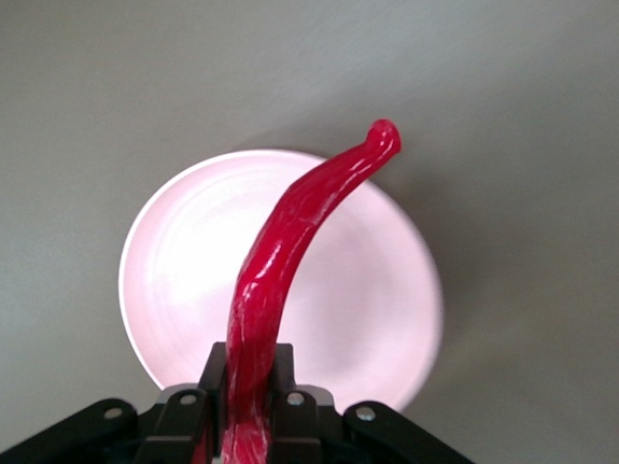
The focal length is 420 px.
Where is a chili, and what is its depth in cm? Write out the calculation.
Position in the image: (285, 259)
Edge pixels: (222, 438), (345, 152)
Apparent size = √((345 − 222)² + (438 − 152)²) = 311 px
Real size ≈ 10.4 cm
Depth = focal length × real size ÷ apparent size = 420 × 10.4 ÷ 311 = 14.0 cm
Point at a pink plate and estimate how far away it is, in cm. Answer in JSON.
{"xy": [162, 270], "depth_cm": 27.7}
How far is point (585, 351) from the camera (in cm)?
24.7
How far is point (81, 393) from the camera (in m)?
0.329
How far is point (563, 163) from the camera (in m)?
0.225
